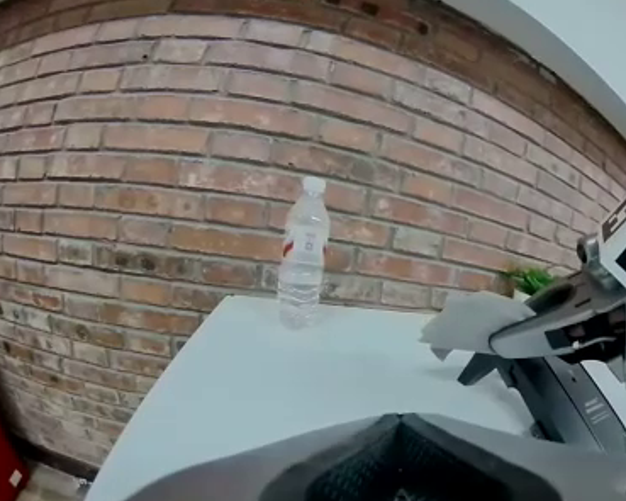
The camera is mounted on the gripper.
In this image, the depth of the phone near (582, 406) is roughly 0.127 m.
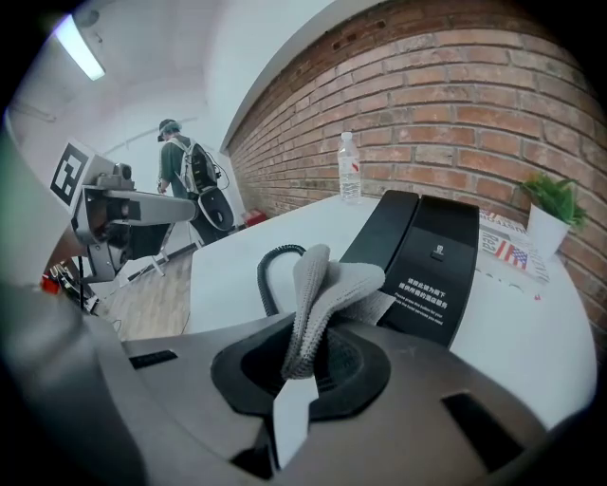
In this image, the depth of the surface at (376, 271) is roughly 0.111 m.
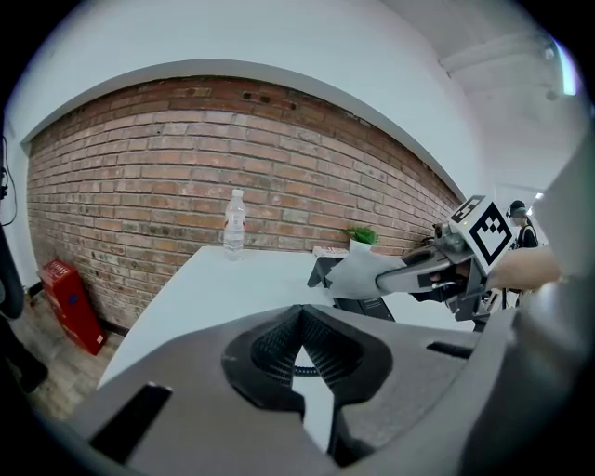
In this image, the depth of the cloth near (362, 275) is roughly 0.203 m.
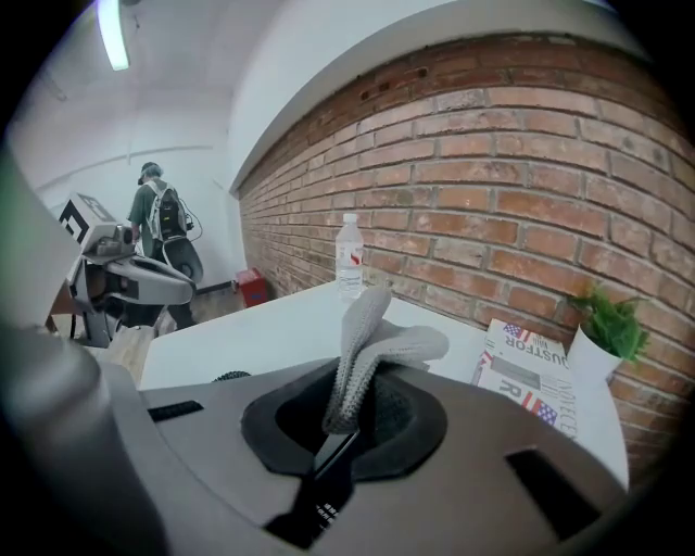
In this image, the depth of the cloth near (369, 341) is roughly 0.097 m.
